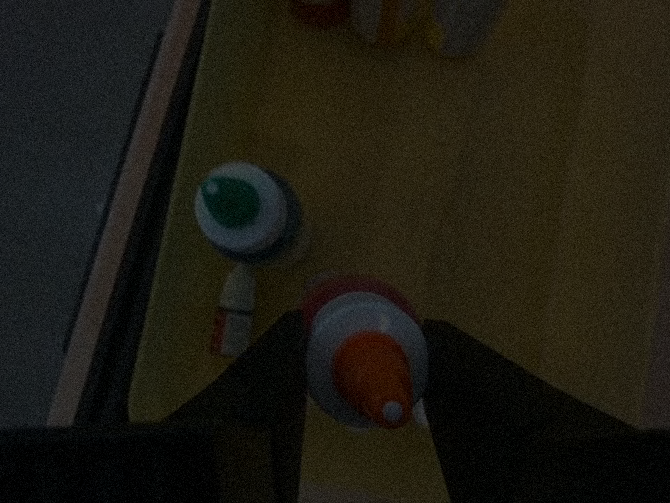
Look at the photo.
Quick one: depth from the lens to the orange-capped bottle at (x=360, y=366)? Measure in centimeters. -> 8.2 centimeters
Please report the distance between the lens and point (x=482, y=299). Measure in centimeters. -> 23.3 centimeters
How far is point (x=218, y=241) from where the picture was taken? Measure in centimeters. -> 13.9 centimeters
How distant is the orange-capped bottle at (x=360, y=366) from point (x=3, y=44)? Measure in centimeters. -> 147.0 centimeters
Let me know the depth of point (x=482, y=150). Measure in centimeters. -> 23.8 centimeters
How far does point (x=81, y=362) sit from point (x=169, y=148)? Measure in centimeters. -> 11.6 centimeters
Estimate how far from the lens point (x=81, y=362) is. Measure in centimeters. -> 22.2 centimeters
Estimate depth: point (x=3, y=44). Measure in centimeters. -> 114.0 centimeters
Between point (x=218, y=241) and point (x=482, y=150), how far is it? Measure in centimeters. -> 15.9 centimeters
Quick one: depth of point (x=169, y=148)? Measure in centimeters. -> 22.6 centimeters
